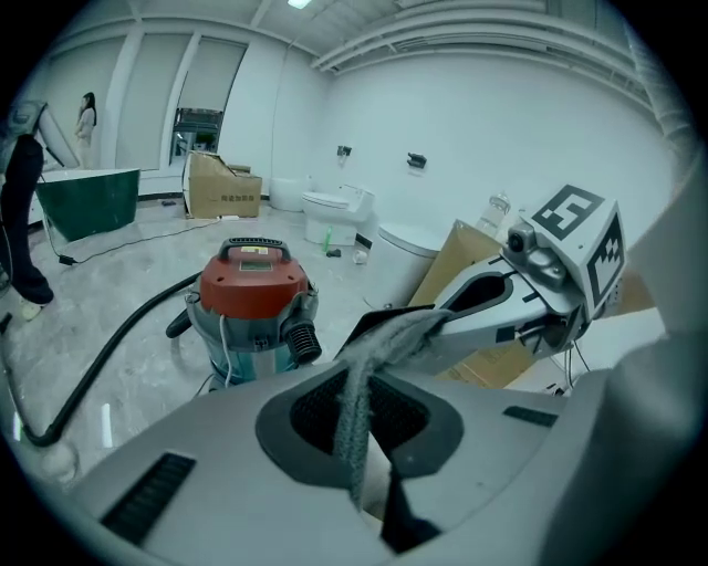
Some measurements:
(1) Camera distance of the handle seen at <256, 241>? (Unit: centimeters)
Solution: Close to 30.1 cm.
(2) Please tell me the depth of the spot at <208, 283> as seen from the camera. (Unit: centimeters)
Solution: I'd say 23.5 cm.
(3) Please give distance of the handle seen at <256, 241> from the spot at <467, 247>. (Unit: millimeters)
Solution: About 679 mm apart.
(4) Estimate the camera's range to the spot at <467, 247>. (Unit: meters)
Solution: Estimated at 0.555 m.
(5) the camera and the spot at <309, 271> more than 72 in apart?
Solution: No
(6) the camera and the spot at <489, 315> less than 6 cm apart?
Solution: No
